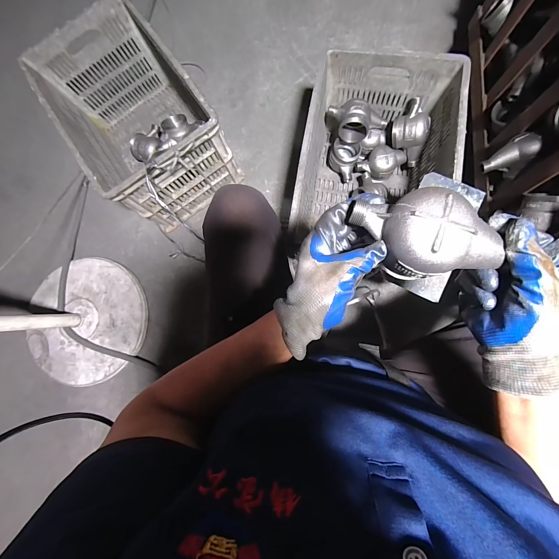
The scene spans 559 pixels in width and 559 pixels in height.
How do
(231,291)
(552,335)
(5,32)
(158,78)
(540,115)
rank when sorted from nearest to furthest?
(552,335) < (231,291) < (540,115) < (158,78) < (5,32)

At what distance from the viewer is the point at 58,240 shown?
0.891 meters

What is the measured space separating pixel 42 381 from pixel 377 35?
5.019 feet

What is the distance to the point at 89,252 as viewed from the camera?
2.841 feet

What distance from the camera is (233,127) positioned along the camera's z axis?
0.884 m

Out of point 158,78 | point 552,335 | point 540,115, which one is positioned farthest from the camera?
point 158,78

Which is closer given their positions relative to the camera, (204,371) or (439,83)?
(204,371)

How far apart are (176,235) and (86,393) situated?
21.02 inches

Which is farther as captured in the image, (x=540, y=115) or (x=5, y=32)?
(x=5, y=32)

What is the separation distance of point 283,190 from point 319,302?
0.656 meters

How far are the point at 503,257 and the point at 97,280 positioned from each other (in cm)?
95.1

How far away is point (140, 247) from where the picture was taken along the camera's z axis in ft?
2.836

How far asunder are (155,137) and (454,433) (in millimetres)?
965

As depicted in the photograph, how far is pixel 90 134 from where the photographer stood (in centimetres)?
75.9

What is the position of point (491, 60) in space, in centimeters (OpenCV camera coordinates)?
(52.8, -54.7, 63.8)

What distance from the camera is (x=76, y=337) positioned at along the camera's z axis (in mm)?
796

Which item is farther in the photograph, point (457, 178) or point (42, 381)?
point (42, 381)

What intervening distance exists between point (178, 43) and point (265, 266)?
97.3 centimetres

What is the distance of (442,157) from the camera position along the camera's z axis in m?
0.567

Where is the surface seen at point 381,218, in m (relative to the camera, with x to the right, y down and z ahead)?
(0.098, -0.059, 0.251)

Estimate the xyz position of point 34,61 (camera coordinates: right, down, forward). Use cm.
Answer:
(-59.5, -53.2, 67.4)

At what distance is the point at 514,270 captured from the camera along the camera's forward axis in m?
0.224

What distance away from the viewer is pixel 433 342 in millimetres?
421
